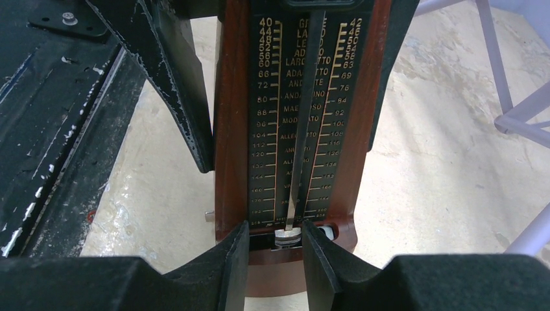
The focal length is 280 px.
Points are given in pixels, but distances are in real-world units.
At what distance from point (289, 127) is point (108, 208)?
17.7cm

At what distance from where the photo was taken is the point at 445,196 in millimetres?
291

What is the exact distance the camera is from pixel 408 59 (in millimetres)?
416

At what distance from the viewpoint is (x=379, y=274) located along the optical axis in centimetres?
4.3

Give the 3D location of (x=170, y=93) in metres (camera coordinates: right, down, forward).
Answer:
(-0.041, -0.025, 0.105)

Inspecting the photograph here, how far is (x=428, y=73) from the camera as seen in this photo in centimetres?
40.9

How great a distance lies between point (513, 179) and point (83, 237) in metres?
0.443

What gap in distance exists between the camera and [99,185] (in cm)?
23.5

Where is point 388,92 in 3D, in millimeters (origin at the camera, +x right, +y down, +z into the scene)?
(141, -85, 362)

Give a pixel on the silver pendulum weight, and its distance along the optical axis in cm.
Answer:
[287, 237], 14.5 cm

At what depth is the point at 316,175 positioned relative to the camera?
0.405ft

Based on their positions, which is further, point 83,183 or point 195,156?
point 83,183

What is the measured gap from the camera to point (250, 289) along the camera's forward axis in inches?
6.40

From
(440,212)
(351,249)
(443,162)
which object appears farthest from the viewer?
(443,162)

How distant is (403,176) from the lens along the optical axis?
0.293 metres

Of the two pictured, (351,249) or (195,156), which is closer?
(195,156)

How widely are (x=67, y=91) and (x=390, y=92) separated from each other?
355 mm

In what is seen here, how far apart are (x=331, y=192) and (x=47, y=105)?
0.258 metres
